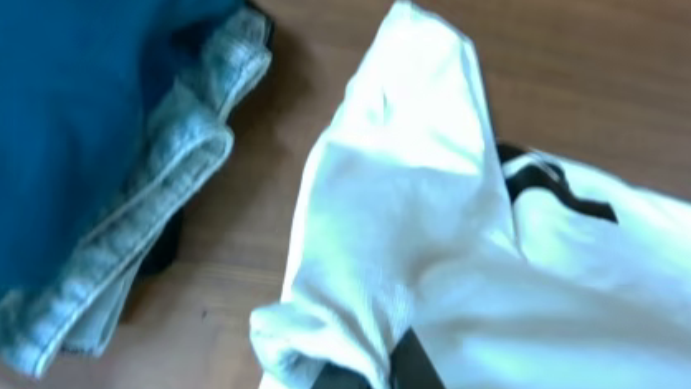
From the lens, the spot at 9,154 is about 203 millimetres away.
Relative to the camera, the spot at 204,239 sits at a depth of 318 millimetres.
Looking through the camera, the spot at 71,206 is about 209 millimetres away.
